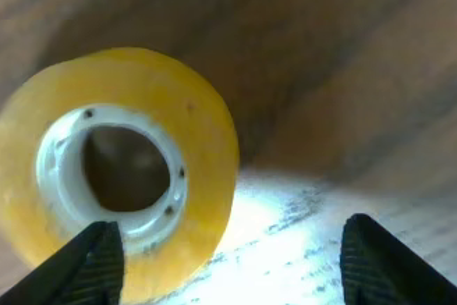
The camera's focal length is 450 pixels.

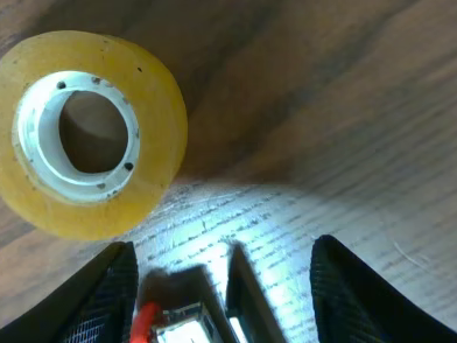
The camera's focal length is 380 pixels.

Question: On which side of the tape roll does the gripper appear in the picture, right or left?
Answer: right

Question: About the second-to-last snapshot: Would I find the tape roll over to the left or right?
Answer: left

